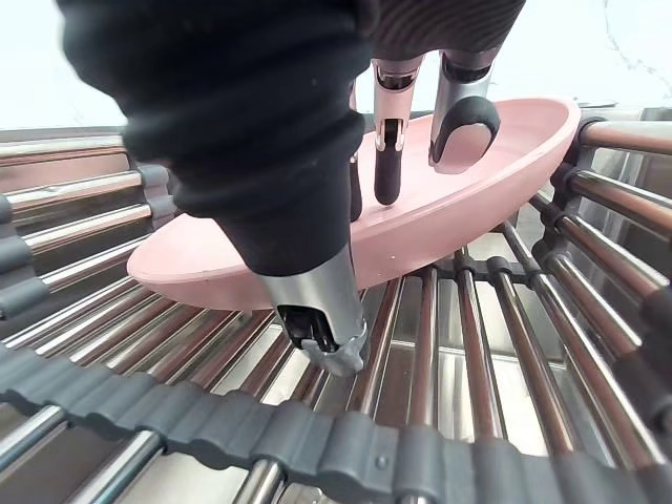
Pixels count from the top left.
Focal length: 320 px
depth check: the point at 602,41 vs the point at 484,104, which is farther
the point at 602,41
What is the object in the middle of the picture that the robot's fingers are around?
A shallow pink dish
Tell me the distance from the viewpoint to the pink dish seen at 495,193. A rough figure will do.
87 millimeters
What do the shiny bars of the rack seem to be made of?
The bars look like they are made of polished metal.
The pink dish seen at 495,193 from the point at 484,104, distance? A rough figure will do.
40 millimeters
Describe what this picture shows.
A robotic hand with black and silver fingers holds a pink dish over a rack of shiny metal bars joined by dark grey ribbed strips.
